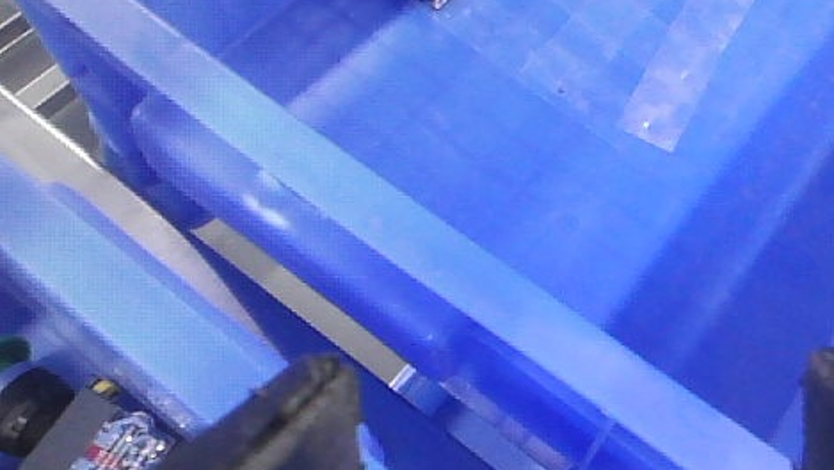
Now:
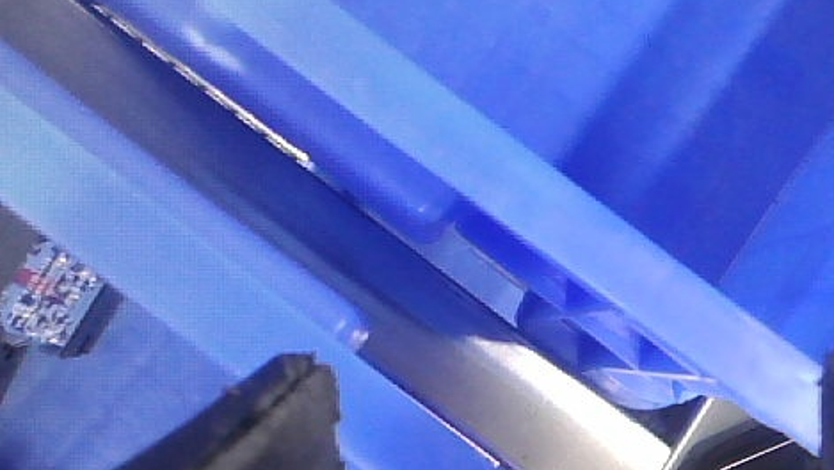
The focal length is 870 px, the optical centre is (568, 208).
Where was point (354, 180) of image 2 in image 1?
[376, 316]
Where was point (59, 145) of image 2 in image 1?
[135, 273]
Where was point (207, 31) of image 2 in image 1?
[262, 196]
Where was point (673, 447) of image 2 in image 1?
out of view
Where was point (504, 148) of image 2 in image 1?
[496, 271]
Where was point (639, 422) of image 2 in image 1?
out of view
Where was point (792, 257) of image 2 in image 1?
hidden
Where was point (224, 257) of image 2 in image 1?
[256, 361]
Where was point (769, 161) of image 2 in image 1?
[793, 348]
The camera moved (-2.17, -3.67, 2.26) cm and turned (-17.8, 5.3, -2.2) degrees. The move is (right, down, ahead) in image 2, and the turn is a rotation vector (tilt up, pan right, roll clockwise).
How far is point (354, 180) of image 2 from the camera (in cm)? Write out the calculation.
Match in image 1: (376, 316)
Lens distortion: small
Without the rotation = (376, 316) rotated by (17.8, -5.3, 2.2) degrees = (287, 33)
Parallax in y = 33 - 180 = -147 px
Pixels from centre = 33 - 208 = -175 px
Depth = (focal length × move down - pixels from centre × move ahead) / parallax = (870 × (-3.67) - (-175) × 2.26) / (-147) = (-3192.9 - (-395.5)) / (-147) = -2797.4 / (-147) = 19.0 cm
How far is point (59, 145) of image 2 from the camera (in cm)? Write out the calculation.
Match in image 1: (135, 273)
Lens distortion: small
Without the rotation = (135, 273) rotated by (17.8, -5.3, 2.2) degrees = (17, -25)
Parallax in y = -25 - 145 = -170 px
Pixels from centre = -25 - 208 = -233 px
Depth = (focal length × move down - pixels from centre × move ahead) / parallax = (870 × (-3.67) - (-233) × 2.26) / (-170) = (-3192.9 - (-526.58)) / (-170) = -2666.32 / (-170) = 15.7 cm
